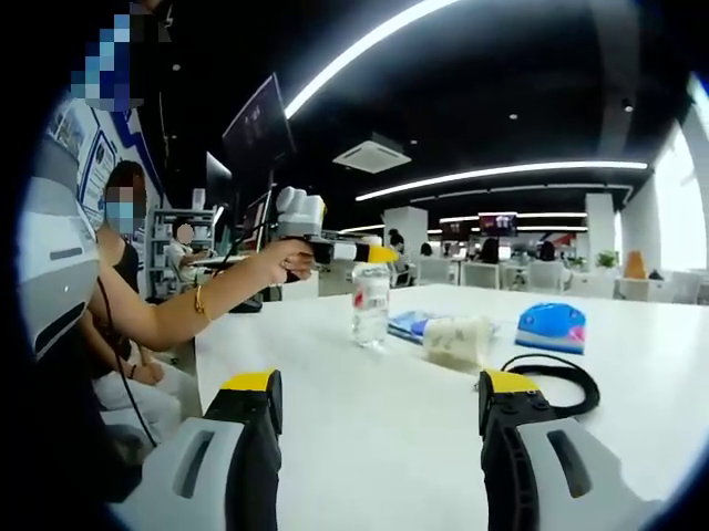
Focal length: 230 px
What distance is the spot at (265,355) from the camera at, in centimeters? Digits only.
30.6
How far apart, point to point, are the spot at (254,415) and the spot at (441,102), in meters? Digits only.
3.398
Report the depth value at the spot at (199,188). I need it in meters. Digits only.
3.666
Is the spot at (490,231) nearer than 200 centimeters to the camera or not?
no
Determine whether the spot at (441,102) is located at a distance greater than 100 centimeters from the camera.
yes
